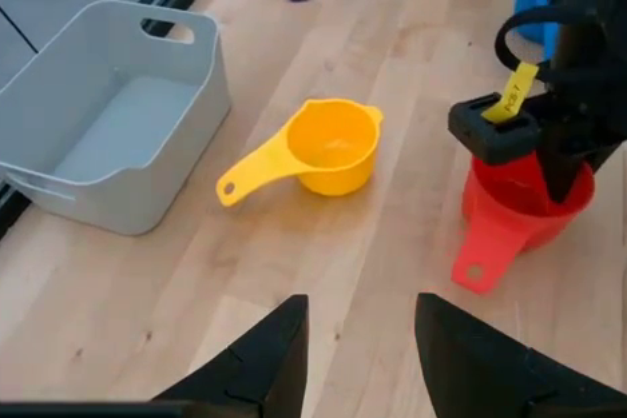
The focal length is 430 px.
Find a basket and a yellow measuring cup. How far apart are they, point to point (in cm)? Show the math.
Basket: pixel (91, 132), depth ≈ 42.2 cm
Yellow measuring cup: pixel (320, 148), depth ≈ 38.6 cm
Gap in the image plane ≈ 22.6 cm
Depth gap = 42.2 - 38.6 = 3.6 cm
Distance = sqrt(gap in the image plane^2 + depth gap^2) = sqrt(22.6^2 + 3.6^2) = 22.9 cm
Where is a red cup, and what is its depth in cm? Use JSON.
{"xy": [516, 219], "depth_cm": 28.3}
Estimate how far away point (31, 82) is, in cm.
35.5
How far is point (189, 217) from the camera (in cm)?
37.1
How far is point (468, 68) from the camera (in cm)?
44.4
